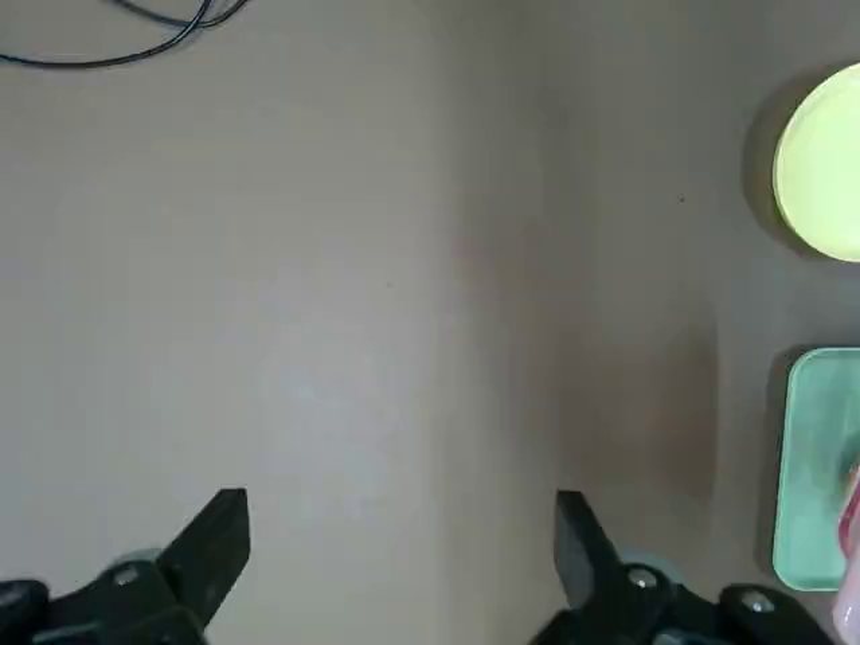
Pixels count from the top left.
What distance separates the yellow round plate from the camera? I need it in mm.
504
